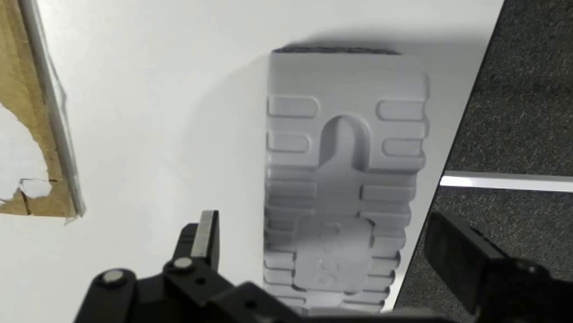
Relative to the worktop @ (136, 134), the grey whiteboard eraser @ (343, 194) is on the right in the image.
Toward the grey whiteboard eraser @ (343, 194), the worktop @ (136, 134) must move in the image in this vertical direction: down.
